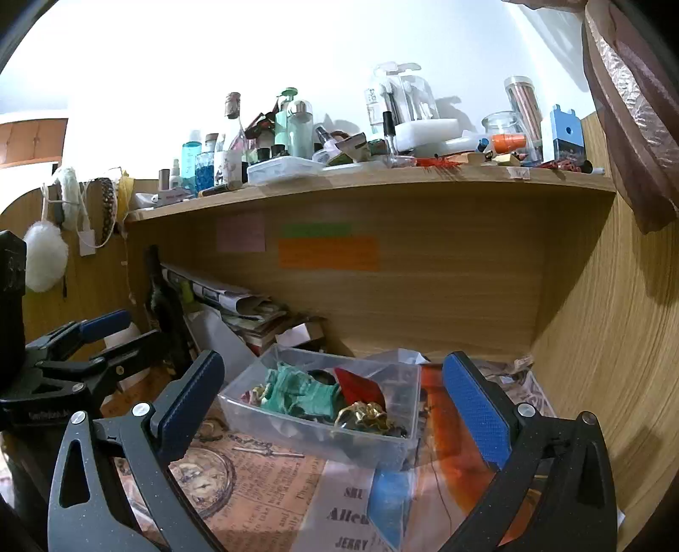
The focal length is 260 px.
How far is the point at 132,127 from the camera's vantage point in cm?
63.8

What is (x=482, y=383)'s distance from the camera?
0.08 meters

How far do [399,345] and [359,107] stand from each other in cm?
47.1

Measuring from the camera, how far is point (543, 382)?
30.4 cm

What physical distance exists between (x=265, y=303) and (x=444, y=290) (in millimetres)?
358

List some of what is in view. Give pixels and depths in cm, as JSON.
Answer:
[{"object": "gold foil-like scrunchie", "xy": [365, 416], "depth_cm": 27.7}]

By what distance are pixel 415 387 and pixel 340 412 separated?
4.85 inches

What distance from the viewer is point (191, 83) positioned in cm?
52.2

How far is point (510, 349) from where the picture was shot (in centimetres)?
41.1

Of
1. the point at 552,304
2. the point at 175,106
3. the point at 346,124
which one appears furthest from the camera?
the point at 175,106

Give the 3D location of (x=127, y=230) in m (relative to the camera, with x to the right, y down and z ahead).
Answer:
(-0.419, -0.102, 0.407)

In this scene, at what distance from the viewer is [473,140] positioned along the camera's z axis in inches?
8.76

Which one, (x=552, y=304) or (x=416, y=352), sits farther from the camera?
(x=416, y=352)

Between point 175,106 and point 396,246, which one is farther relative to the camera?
point 175,106

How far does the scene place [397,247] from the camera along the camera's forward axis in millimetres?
451

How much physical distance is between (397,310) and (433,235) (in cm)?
15.5

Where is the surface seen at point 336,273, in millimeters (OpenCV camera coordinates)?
(6, -14, 504)

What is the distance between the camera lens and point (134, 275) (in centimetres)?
43.4
